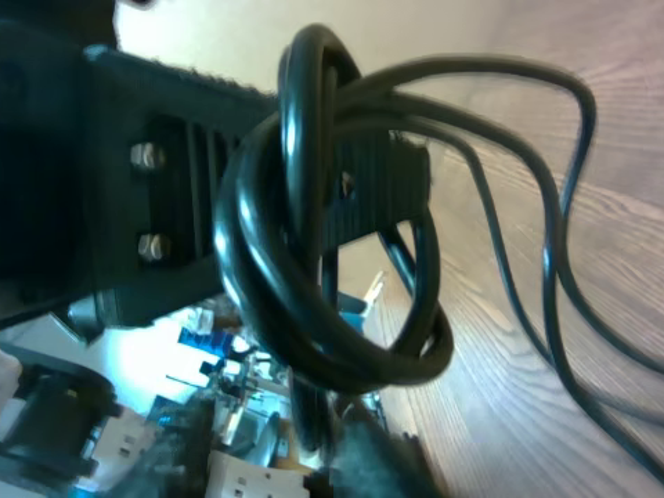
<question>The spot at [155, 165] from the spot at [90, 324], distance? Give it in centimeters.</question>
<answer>4.3</answer>
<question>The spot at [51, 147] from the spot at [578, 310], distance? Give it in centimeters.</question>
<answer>43.6</answer>
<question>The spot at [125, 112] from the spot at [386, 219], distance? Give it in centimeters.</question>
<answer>6.4</answer>
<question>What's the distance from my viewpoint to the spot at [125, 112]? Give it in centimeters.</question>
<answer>9.7</answer>
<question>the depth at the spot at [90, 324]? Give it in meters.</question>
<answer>0.107</answer>
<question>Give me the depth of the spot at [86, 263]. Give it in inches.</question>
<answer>4.1</answer>
